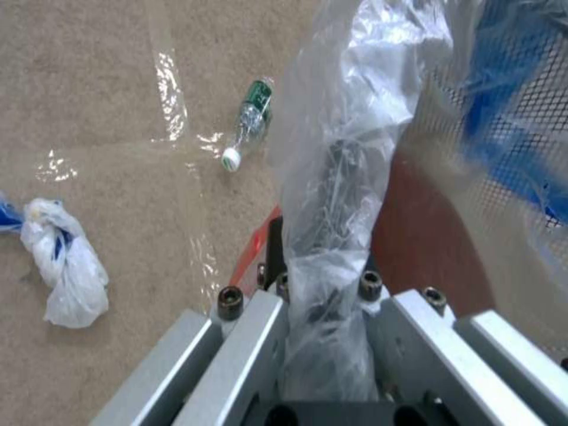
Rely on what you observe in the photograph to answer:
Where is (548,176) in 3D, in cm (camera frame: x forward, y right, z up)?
(16.8, 15.6, 1.5)

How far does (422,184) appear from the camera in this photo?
206 millimetres

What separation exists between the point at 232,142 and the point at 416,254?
0.417 m

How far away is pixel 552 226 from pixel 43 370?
511 mm

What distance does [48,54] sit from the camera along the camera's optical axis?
486mm

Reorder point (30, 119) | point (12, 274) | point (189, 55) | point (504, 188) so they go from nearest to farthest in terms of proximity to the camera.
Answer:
point (504, 188) < point (12, 274) < point (30, 119) < point (189, 55)

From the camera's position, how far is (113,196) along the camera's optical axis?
45.0 centimetres

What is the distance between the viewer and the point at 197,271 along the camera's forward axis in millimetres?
458

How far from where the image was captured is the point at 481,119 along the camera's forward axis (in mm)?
179

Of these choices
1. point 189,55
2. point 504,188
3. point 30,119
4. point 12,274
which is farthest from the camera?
point 189,55

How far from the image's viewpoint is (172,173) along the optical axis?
497 mm

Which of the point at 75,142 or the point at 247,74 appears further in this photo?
the point at 247,74

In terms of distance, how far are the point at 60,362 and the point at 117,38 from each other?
1.412 feet

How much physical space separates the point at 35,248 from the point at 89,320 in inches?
3.71

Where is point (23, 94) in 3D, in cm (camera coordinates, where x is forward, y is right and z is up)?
(45.1, -40.6, 13.7)

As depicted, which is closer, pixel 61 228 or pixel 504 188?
pixel 504 188

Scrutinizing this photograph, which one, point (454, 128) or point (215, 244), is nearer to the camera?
point (454, 128)

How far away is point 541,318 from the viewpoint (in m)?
0.178

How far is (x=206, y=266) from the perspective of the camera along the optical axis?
46.6cm

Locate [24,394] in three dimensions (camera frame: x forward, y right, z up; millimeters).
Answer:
(342, -306, -163)

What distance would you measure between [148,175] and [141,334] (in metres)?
0.192

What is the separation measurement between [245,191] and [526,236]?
16.55 inches

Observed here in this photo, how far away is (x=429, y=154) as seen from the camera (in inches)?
7.85
